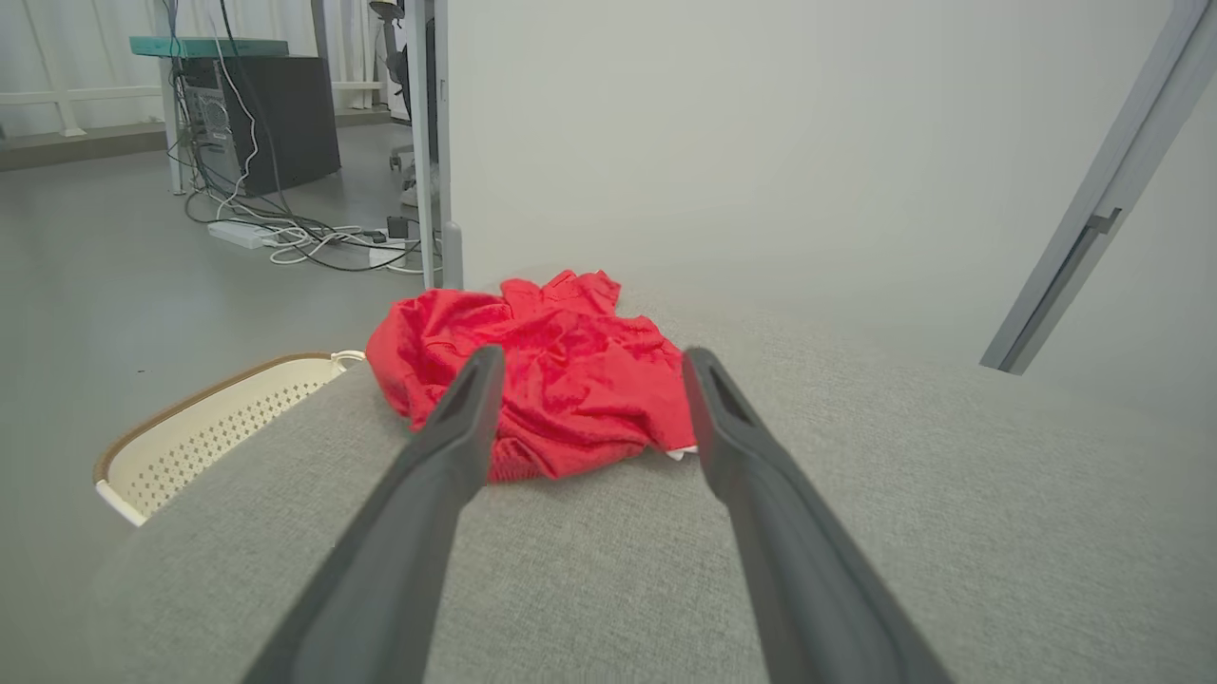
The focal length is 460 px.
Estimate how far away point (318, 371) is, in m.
0.696
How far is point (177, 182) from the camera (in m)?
1.608
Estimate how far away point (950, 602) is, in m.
0.212
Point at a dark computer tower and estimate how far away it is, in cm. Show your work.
Location: (280, 84)
Edge pixels: (256, 57), (267, 193)
Size in pixels = sqrt((267 - 256)^2 + (193 - 57)^2) = 136 px
Physical size: about 46.1 cm
Distance from the camera = focal length * physical size / size in pixels = 460 * 46.1 / 136 = 155.9 cm
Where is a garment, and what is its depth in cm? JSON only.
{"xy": [593, 386], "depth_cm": 29.0}
